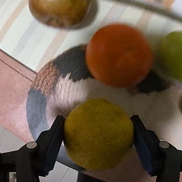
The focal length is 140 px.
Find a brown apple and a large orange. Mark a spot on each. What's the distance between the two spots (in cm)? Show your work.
Brown apple: pixel (59, 1), depth ≈ 10.4 cm
Large orange: pixel (118, 55), depth ≈ 11.1 cm
Difference across the image ≈ 7.0 cm
Depth difference = 11.1 - 10.4 = 0.7 cm
Total distance = √(difference across the image² + depth difference²) = √(7.0² + 0.7²) = 7.0 cm
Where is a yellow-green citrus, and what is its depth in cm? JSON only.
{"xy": [98, 133], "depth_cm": 8.5}
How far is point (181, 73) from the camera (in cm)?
12.7
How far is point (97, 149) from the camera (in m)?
0.08
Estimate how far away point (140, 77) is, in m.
0.12
